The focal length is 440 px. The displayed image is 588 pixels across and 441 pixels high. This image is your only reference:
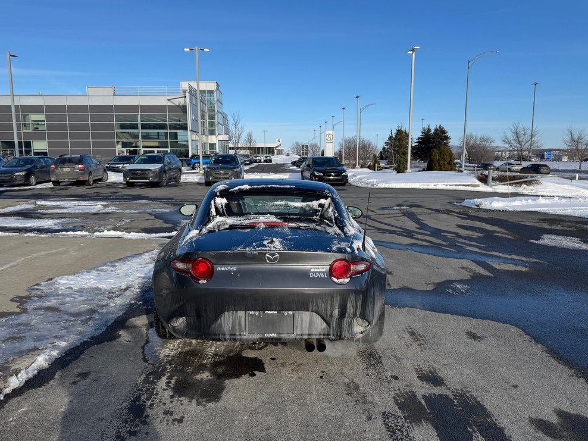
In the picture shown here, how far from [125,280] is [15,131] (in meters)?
33.9

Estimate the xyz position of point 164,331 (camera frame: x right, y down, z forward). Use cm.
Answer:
(-112, 96, 377)

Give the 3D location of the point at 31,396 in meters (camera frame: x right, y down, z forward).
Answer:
(-1.89, 1.26, 3.12)

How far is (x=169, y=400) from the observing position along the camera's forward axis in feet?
10.2

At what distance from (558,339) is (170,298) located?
3722mm

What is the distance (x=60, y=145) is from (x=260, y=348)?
2356 inches

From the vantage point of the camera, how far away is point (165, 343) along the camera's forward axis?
409 centimetres

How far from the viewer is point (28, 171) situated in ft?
76.2

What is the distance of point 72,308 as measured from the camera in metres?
4.84

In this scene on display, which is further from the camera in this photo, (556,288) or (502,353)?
(556,288)

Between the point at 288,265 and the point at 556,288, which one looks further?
the point at 556,288

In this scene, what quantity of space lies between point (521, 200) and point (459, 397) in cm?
1446

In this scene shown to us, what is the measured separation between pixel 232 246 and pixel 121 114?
5769cm

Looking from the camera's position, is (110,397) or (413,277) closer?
(110,397)

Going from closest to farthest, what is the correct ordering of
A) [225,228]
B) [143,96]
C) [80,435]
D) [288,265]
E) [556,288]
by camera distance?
[80,435], [288,265], [225,228], [556,288], [143,96]

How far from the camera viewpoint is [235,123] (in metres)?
62.6

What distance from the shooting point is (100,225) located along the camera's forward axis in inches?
425

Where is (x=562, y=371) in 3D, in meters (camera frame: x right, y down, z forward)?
(2.24, 1.26, 3.66)

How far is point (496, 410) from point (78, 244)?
7.68 metres

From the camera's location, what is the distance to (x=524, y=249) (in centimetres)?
861

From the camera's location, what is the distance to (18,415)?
2889mm

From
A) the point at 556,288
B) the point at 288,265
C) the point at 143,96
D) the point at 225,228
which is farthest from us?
the point at 143,96

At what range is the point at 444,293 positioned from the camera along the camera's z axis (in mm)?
5758
